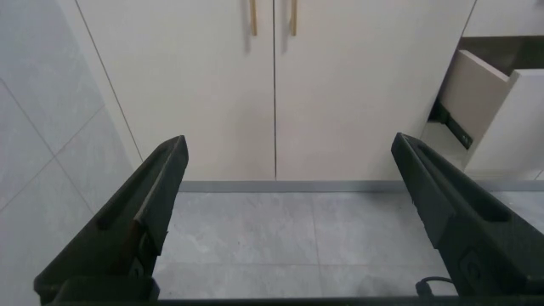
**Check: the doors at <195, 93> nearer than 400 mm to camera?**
no

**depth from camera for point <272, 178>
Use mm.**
896 mm

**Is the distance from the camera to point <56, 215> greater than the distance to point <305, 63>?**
no

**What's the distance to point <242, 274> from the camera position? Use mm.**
772 mm

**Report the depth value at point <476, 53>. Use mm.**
638 mm

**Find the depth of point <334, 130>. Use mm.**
768 mm

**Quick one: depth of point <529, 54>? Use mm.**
633 mm

